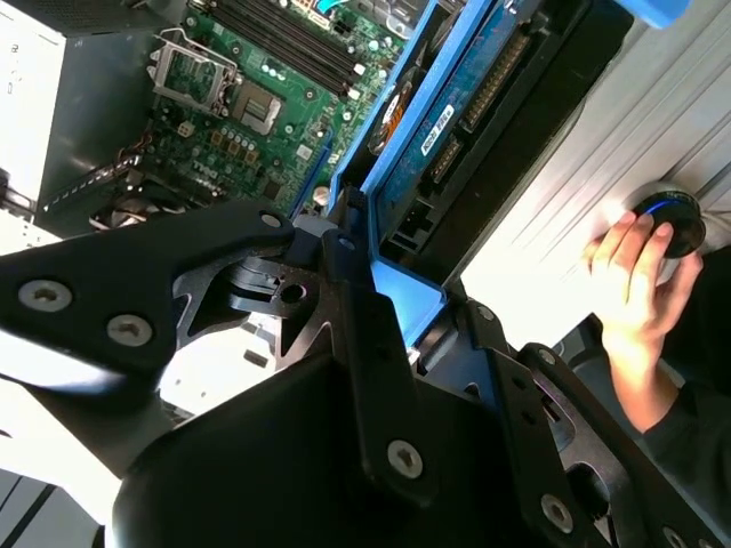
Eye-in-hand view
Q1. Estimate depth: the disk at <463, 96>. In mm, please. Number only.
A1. 124

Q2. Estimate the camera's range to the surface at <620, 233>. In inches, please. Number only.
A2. 17.1

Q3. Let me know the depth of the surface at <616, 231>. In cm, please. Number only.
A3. 43.7

